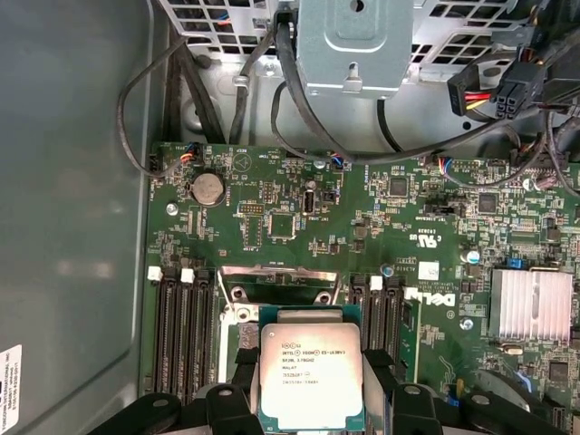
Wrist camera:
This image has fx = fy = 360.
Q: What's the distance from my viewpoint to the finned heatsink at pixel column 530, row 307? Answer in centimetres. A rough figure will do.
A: Looks like 22cm.
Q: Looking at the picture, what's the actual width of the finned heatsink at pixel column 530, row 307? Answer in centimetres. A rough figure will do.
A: About 5cm.
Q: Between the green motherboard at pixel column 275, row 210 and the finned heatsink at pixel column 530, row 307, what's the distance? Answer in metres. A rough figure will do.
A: About 0.17m, straight-line.
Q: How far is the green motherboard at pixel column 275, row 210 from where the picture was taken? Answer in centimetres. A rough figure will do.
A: Maybe 23cm.
